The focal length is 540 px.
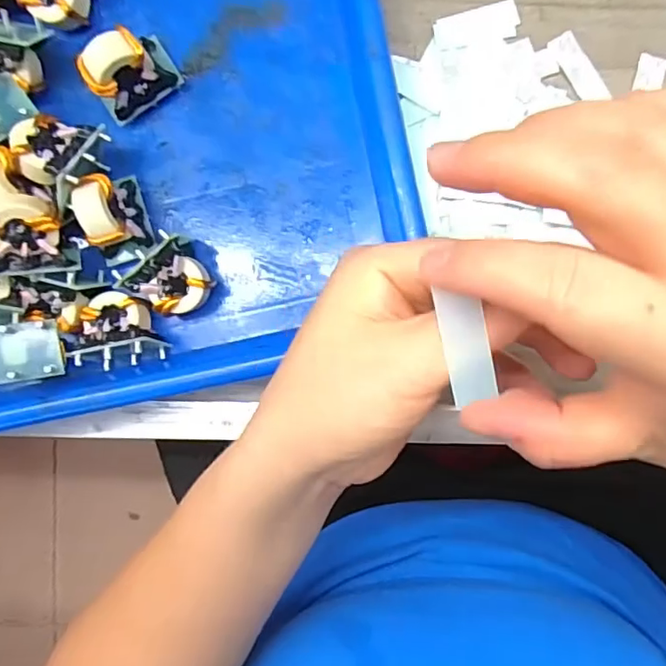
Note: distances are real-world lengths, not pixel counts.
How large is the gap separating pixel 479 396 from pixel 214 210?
18.3cm

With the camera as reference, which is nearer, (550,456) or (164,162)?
(550,456)

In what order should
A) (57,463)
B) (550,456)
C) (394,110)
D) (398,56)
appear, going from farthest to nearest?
(57,463) → (398,56) → (394,110) → (550,456)

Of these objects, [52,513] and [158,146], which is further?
[52,513]

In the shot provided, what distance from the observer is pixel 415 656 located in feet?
0.817

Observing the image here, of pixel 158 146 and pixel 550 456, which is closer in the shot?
pixel 550 456

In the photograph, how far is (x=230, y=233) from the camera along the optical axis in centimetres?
28.2

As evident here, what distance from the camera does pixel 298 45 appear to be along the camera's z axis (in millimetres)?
279

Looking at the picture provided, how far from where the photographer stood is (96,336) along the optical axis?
10.73 inches

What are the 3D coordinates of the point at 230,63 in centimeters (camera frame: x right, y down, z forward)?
(-4.8, -13.2, 28.6)

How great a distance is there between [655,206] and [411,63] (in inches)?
7.51

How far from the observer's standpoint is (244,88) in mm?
286

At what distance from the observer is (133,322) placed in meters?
0.271

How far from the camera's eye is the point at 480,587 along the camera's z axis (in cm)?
27.8

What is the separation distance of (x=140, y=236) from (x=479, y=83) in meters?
0.179

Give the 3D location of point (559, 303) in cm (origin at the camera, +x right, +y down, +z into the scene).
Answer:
(5.2, -0.7, 11.7)

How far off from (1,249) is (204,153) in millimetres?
101

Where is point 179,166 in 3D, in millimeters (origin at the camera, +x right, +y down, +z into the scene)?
(-75, -82, 289)

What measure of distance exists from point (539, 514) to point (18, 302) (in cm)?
32.2

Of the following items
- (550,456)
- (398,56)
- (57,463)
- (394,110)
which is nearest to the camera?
(550,456)

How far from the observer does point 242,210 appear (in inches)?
11.12

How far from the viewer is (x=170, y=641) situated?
0.785ft

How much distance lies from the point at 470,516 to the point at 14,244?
293 mm
